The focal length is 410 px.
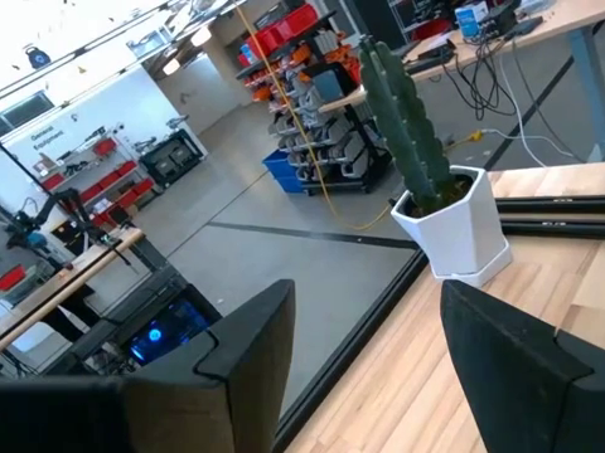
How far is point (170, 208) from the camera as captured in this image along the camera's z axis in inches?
210.80

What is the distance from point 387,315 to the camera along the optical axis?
651 millimetres

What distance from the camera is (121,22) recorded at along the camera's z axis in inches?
189.21

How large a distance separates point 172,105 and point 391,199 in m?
3.662

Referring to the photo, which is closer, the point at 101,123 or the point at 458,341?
the point at 458,341

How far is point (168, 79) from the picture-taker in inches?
204.87

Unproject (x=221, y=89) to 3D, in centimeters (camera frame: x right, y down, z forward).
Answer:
(-106.4, -180.6, 549.2)

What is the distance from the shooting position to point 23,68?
14.333ft

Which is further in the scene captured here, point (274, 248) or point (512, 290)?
point (274, 248)

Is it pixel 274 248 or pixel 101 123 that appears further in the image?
pixel 101 123

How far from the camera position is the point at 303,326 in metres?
2.355

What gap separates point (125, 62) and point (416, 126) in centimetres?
524.0

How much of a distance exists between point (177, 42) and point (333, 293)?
4.170m

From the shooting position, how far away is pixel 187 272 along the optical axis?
4.123 meters

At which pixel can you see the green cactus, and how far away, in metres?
(403, 112), 0.507 metres

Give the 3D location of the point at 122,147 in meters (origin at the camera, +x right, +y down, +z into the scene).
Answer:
(-2.146, -0.944, 5.063)

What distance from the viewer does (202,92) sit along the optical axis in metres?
5.398

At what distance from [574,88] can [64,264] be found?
3712 millimetres
